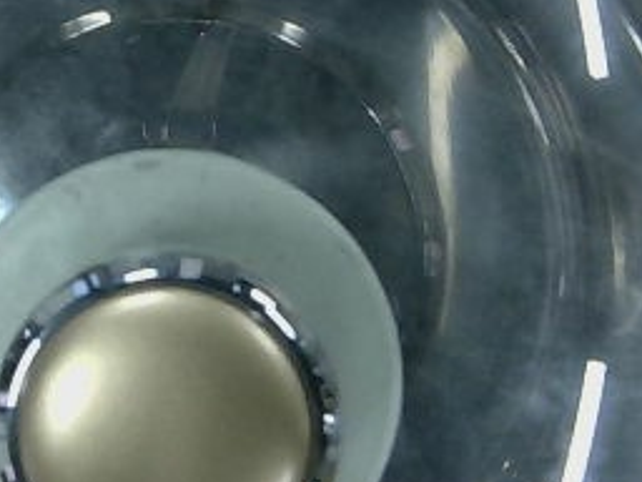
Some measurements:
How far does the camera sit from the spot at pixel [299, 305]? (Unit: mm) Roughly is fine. 163 millimeters.
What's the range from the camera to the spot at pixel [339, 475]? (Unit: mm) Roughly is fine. 164 millimeters.
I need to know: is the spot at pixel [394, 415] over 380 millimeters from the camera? No.
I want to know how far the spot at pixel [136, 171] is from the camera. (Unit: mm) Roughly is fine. 165 millimeters.
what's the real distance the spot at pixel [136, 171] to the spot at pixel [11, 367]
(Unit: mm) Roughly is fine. 34 millimeters.
